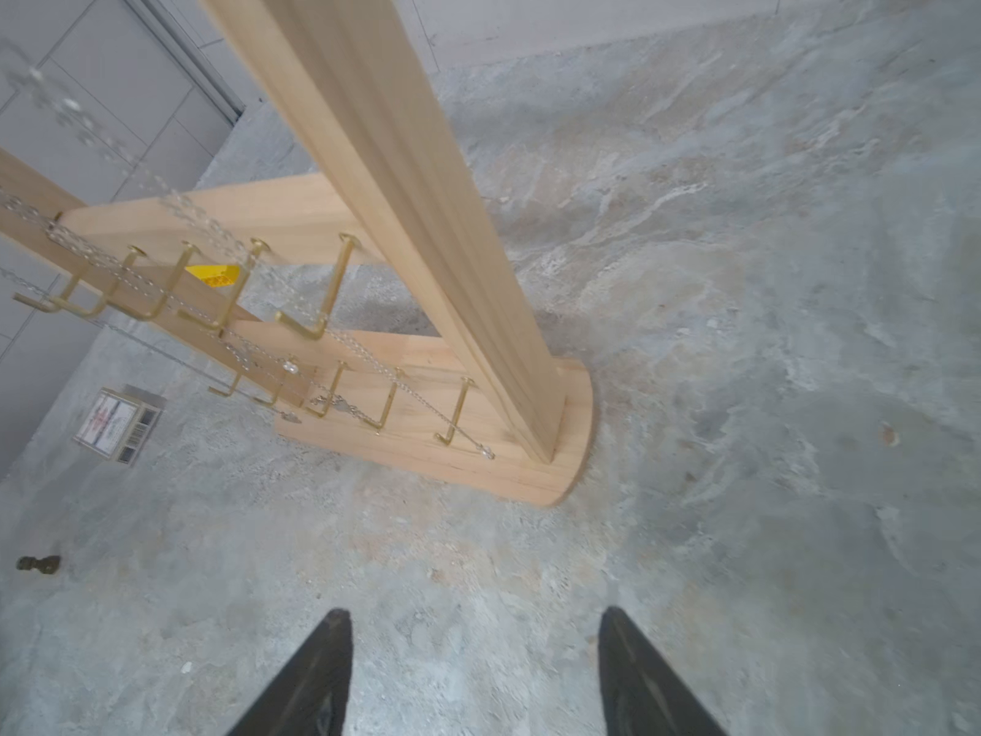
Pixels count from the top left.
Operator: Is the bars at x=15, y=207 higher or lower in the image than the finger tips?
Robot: higher
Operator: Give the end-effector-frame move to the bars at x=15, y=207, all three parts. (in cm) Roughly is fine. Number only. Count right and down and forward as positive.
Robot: (-20, -7, +13)
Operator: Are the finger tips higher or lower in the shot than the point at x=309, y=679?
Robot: higher
